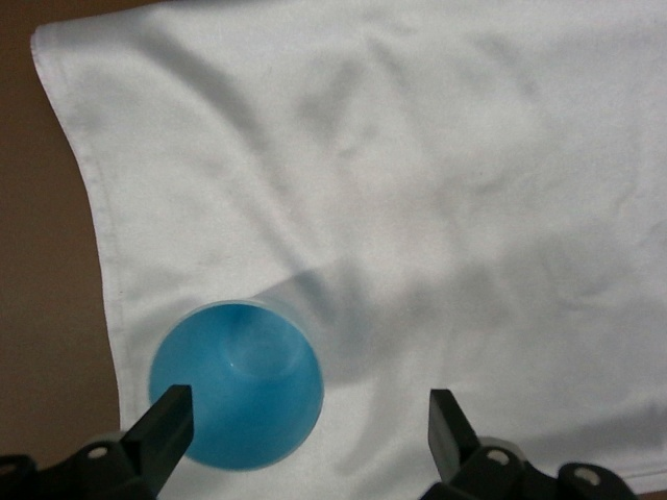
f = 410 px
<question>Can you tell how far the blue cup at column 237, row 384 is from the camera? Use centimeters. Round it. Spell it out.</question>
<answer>Twenty-five centimetres.</answer>
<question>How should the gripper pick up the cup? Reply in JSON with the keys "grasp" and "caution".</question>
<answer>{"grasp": "Centre the open fingers over the cup, then close them gently on its sides or rim", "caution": "Avoid squeezing hard or catching the cloth underneath"}</answer>
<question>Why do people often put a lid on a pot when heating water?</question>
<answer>A lid keeps heat in, so the water boils sooner.</answer>
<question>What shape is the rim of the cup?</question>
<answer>Round</answer>
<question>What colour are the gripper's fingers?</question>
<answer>The gripper's fingers are black.</answer>
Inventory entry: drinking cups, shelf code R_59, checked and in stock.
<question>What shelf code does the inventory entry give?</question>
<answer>R_59</answer>
